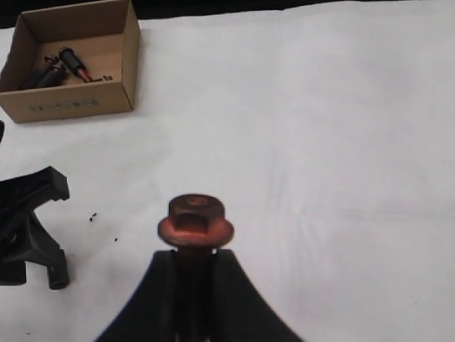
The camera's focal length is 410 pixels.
Q1. If the camera panned left, would the cardboard box at (x=100, y=30)'s distance from the centre of the view grow?
A1. no

Q2. To tow the cardboard box at (x=100, y=30) further from the centre of the photo, which side of it should the rope be tied to, left or right?
A2. left

